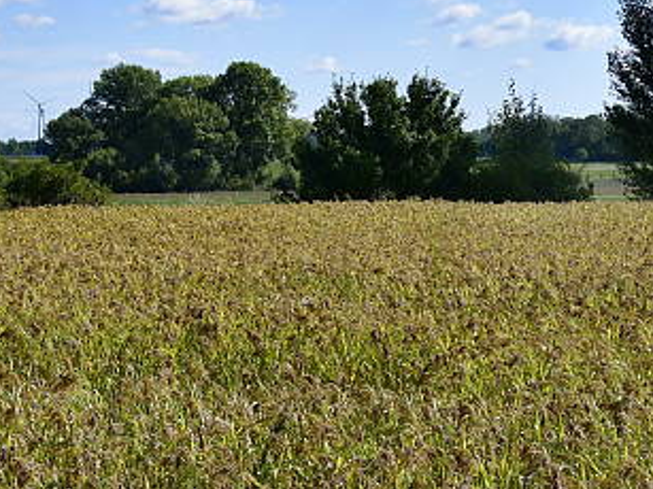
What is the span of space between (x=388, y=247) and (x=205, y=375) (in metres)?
6.23

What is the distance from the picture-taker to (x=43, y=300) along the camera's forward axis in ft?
27.6

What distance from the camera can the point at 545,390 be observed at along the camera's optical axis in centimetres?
633

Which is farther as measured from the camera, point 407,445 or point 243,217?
point 243,217

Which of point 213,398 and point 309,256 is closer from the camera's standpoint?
point 213,398

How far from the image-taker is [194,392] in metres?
5.75

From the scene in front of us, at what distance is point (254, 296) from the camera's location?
360 inches

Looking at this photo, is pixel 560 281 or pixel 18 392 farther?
pixel 560 281

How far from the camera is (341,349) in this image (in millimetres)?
7426

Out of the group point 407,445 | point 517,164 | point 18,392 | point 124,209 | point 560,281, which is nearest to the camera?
point 407,445

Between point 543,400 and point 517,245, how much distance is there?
760cm

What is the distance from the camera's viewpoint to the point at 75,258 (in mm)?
11154

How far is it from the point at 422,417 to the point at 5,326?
11.1ft

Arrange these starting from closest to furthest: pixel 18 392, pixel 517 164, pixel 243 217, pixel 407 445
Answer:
pixel 407 445
pixel 18 392
pixel 243 217
pixel 517 164

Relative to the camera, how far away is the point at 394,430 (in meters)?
5.51

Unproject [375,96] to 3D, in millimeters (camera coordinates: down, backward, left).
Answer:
(-6272, -52363, -2002)

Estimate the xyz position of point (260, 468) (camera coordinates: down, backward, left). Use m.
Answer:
(0.93, -4.87, 0.27)

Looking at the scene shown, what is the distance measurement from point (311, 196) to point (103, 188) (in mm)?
20296

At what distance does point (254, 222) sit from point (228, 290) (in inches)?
288

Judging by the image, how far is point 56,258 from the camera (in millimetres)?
11095

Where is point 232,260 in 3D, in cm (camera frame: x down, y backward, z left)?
(15, -1124, 89)

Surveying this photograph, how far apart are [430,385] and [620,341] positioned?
71.0 inches

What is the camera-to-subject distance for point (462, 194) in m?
53.2
